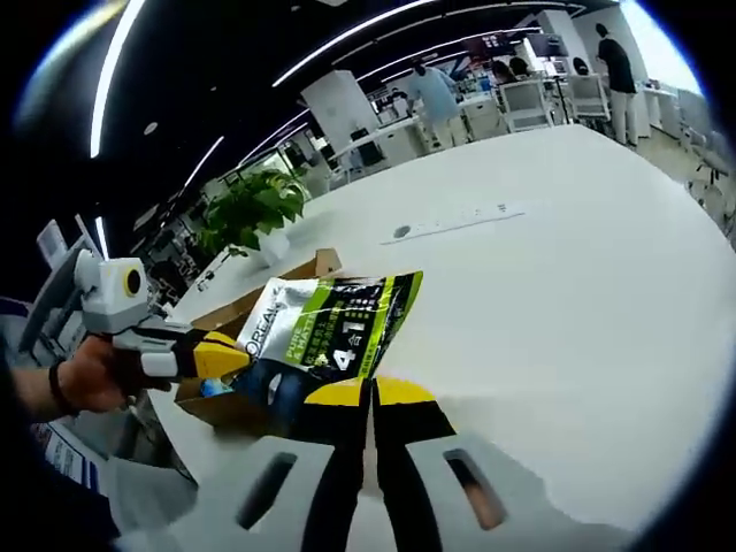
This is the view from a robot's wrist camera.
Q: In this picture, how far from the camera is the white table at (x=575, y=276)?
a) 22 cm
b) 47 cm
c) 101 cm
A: a) 22 cm
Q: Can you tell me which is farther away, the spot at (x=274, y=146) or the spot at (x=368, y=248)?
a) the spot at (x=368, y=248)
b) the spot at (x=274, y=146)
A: b) the spot at (x=274, y=146)
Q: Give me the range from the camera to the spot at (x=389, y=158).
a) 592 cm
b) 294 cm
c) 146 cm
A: b) 294 cm
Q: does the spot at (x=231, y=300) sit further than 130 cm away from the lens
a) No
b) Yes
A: a) No
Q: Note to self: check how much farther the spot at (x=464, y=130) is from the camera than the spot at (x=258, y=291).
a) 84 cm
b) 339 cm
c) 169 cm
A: c) 169 cm
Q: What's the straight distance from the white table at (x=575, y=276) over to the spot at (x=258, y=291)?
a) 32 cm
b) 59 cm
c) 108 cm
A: b) 59 cm
